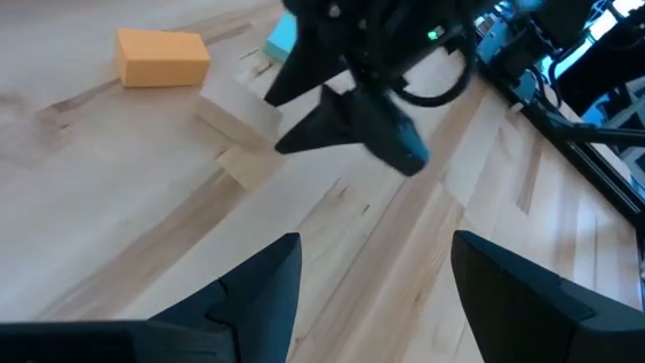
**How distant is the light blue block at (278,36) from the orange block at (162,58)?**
13.4 centimeters or so.

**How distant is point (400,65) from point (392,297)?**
18.8 centimeters or so.

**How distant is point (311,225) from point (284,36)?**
20.0 centimeters or so.

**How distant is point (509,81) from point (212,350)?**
65.4 centimeters or so.

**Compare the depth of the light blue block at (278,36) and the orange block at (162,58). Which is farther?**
The light blue block.

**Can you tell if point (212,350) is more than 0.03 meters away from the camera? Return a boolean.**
True

